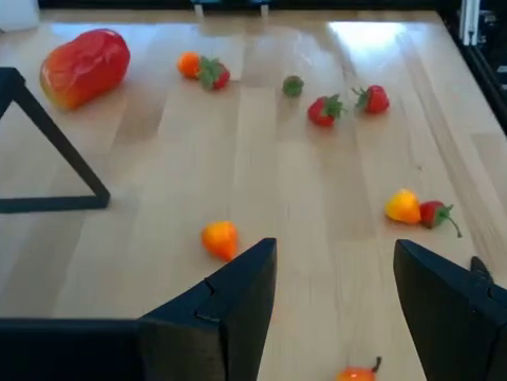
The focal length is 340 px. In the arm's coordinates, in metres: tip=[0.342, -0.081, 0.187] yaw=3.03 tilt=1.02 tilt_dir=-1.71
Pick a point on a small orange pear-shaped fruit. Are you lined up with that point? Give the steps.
Small orange pear-shaped fruit: pixel (401, 211)
Spot straight below the gripper: (303, 375)
Offset right in the picture ~ 0.091 m
Offset up in the picture ~ 0.136 m
Picture right, in the arm's axes = (cos(yaw), sin(yaw)) = (cos(3.03), sin(3.03)) = (-0.994, 0.111)
Picture up, in the arm's axes = (-sin(yaw), cos(yaw)) = (-0.111, -0.994)
Move = offset right * picture right + offset up * picture up = 0.091 * (-0.994, 0.111) + 0.136 * (-0.111, -0.994) = (-0.106, -0.125) m
New position = tip + move = (0.342, -0.081) + (-0.106, -0.125) = (0.236, -0.206) m
Length of the move = sqrt((-0.106)**2 + (-0.125)**2) = 0.164 m
Lined up (within 0.02 m)? 0.164 >= 0.02, so no
